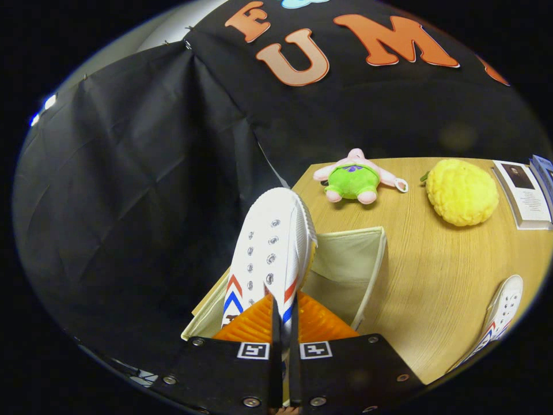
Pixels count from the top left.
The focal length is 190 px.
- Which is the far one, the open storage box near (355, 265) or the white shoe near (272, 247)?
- Probably the open storage box.
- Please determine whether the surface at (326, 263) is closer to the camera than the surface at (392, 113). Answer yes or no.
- Yes
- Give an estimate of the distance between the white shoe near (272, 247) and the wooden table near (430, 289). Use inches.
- Close to 11.2 inches.
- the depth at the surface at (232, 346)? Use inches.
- It's 2.3 inches away.
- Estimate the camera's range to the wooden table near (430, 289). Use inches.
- Estimated at 8.0 inches.
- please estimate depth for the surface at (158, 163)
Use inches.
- I'd say 26.8 inches.
